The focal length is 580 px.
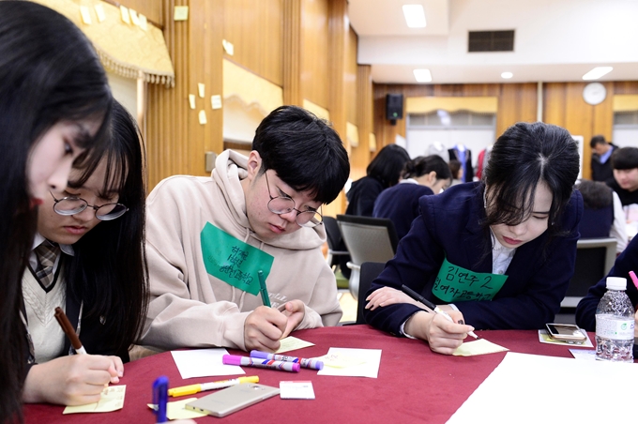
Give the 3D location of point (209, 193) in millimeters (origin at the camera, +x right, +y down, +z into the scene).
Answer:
(-321, -54, 1699)

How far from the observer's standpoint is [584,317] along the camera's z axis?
1.67 metres

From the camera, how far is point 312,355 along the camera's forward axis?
1.27 m

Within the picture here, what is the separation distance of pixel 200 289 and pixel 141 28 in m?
2.13

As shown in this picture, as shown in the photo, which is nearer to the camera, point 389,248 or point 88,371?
point 88,371

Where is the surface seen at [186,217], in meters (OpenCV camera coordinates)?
(-0.37, 0.01, 1.62)

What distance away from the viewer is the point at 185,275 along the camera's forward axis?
62.3 inches

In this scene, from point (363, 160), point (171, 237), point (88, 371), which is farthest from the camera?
point (363, 160)

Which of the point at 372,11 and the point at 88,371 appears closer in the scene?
the point at 88,371

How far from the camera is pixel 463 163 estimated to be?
1076 cm

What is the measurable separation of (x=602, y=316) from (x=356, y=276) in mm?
2382

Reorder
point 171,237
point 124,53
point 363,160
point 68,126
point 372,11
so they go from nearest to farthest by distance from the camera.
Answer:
point 68,126 → point 171,237 → point 124,53 → point 372,11 → point 363,160

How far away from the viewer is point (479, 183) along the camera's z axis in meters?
1.73

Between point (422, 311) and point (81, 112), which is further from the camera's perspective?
point (422, 311)

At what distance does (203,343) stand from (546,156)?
983 millimetres

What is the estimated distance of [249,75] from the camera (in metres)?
4.78

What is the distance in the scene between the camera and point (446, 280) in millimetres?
1686

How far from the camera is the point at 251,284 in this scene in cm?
168

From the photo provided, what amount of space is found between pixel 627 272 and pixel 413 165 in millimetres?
2947

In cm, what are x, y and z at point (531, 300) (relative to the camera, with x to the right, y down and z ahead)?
(61, 25, 166)

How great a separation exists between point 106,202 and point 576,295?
8.24ft

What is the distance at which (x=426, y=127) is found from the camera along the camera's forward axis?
1155 cm

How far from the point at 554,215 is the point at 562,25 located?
8338 millimetres
